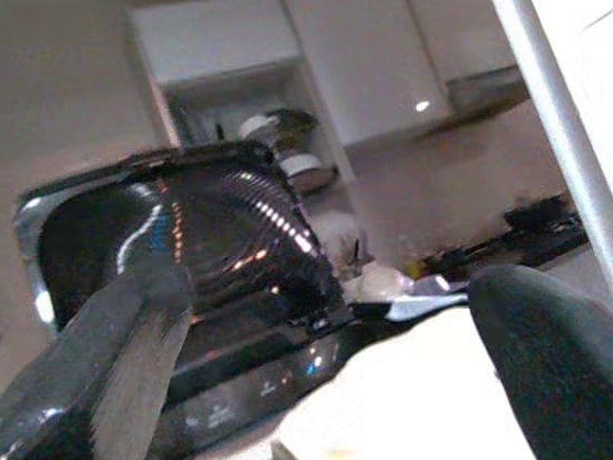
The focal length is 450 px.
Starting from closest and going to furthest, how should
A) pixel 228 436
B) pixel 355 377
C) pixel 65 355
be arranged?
pixel 65 355
pixel 355 377
pixel 228 436

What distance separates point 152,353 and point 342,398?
0.983 feet

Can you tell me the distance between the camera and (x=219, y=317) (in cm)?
76.1

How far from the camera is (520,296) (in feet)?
0.28

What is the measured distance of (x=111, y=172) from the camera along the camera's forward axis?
0.70 metres

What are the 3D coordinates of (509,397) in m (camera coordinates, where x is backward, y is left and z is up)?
(-0.089, -0.040, -0.033)

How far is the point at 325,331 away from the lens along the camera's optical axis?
2.660 ft

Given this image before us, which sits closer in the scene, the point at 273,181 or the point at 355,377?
the point at 355,377

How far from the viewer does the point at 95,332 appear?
2.59 inches

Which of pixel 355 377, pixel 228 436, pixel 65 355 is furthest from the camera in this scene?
pixel 228 436

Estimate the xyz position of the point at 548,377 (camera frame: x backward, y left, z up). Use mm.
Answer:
(-75, -40, -25)

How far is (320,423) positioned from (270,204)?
1.566 feet

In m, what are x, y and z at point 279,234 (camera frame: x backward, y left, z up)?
(-0.761, 0.046, -0.008)

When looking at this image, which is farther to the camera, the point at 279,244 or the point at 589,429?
the point at 279,244

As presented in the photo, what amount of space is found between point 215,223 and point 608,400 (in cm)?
68.4

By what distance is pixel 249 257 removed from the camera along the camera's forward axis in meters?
0.73

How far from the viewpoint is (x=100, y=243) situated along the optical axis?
2.157 ft

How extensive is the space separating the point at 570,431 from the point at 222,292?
0.67 metres

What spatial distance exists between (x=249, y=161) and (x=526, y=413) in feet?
2.48

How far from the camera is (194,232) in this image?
702mm

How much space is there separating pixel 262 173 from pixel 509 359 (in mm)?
742

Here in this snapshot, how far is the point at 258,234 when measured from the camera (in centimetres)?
74.2

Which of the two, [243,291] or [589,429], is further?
[243,291]
